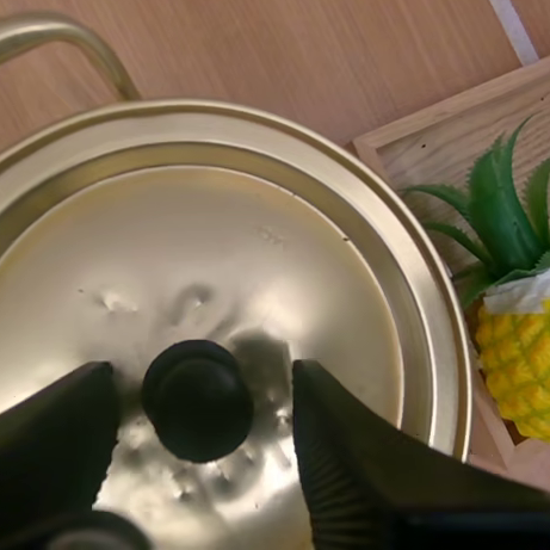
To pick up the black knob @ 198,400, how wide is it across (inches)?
roughly 1.0 in
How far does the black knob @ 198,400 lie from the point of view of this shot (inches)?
roughly 4.2 in
